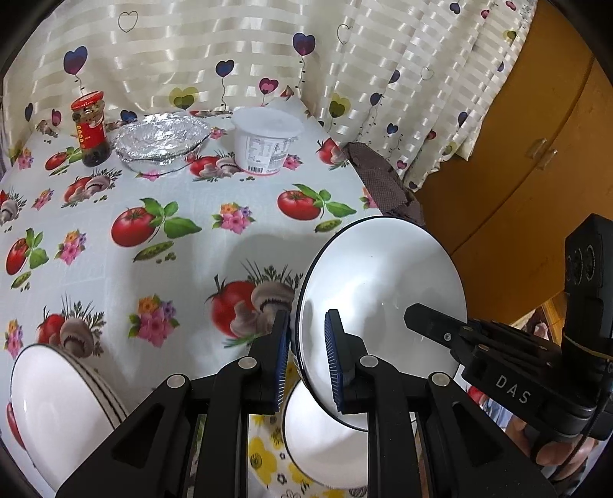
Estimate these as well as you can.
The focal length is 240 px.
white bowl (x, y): 379,291
